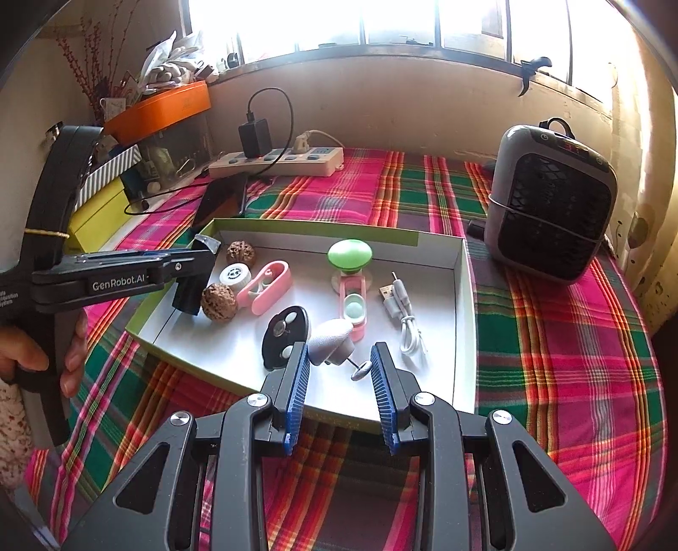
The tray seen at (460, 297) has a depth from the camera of 176 mm.
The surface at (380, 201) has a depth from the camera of 307 mm.
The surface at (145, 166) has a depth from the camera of 427 mm.
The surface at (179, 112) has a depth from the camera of 373 mm.
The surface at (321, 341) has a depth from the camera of 111 mm.
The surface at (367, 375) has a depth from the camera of 158 mm.
